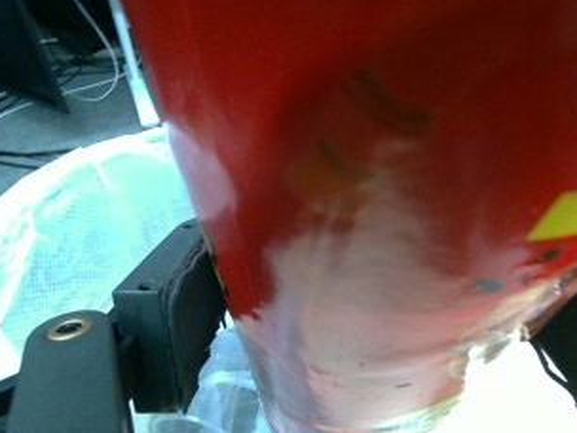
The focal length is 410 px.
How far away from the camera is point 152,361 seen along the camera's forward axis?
77mm

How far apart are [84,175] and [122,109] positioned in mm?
1652

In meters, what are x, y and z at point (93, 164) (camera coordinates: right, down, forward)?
(-0.112, -0.030, 0.253)

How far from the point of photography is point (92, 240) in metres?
0.266

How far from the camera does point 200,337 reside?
86 millimetres

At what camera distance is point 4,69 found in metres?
1.535

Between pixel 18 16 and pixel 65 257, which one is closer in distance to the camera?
pixel 65 257

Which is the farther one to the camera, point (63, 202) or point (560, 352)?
point (63, 202)

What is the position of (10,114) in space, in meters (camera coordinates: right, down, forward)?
(-1.053, -0.388, 1.690)

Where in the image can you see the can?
[424,202]

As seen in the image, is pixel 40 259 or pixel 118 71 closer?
pixel 40 259

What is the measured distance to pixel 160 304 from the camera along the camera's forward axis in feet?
0.242

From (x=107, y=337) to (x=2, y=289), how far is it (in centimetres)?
17.1

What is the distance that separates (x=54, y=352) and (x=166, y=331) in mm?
17

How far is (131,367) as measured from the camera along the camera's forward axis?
7.5cm

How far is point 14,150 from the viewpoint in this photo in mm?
1559

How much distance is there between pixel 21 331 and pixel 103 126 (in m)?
1.623

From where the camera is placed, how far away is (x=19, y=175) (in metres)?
1.485
